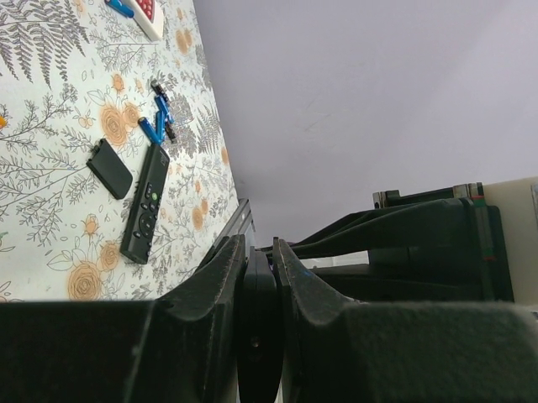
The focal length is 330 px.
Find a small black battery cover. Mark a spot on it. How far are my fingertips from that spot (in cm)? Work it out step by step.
Where the fingertips would meet: pixel (259, 244), depth ≈ 14.9 cm
Small black battery cover: pixel (105, 164), depth ≈ 33.1 cm
Ahead = object depth - fingertip depth = 33.1 - 14.9 = 18.2 cm
Right of the fingertips ≈ -15.7 cm
Down from the fingertips ≈ -5.9 cm
Straight-line distance = √(ahead² + right² + down²) = √(18.2² + (-15.7)² + (-5.9)²) = 24.7 cm
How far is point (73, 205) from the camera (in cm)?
29.0
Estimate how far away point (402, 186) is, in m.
0.747
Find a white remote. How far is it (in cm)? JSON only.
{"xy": [152, 20], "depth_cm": 43.8}
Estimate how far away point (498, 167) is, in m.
0.695
